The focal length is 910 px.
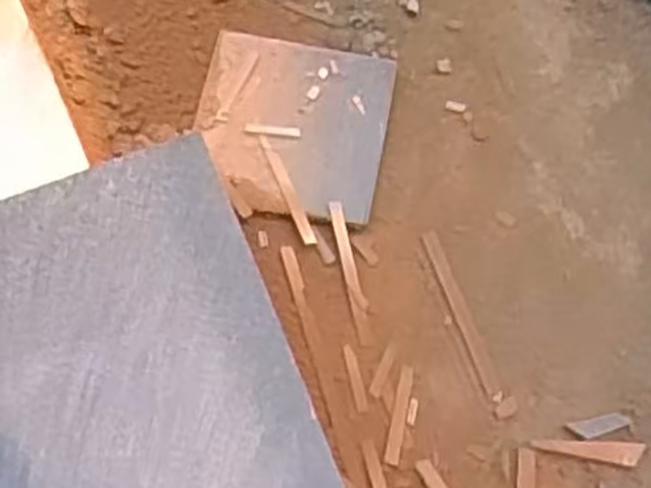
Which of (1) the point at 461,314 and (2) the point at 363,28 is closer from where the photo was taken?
(1) the point at 461,314

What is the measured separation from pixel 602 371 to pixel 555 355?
26 mm

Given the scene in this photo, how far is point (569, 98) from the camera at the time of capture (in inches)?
21.71

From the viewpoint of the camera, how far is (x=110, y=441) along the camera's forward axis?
413mm

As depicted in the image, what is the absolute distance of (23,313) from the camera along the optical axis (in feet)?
1.417

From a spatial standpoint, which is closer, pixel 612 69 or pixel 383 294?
pixel 383 294

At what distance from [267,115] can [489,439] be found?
0.220 metres

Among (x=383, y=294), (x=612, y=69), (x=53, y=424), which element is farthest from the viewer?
(x=612, y=69)

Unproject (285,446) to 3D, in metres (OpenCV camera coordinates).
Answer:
(-0.018, 0.091, 0.410)

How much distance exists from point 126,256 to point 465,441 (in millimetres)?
200

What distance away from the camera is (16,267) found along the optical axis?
1.440 feet

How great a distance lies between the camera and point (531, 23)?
569mm

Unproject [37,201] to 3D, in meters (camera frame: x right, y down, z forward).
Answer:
(-0.145, -0.022, 0.452)

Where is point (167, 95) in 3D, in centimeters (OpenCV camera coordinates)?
(-9.6, -9.0, 54.8)

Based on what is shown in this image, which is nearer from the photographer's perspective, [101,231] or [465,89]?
[101,231]

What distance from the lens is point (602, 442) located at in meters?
0.476

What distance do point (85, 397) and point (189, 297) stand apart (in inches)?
2.65

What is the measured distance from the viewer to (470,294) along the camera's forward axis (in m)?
0.507

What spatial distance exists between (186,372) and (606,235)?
0.828ft

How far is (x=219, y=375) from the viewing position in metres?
0.423

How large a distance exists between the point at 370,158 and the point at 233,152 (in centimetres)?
7.9

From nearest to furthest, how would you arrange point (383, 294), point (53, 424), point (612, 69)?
point (53, 424) < point (383, 294) < point (612, 69)

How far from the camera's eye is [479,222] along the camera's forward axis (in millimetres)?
521
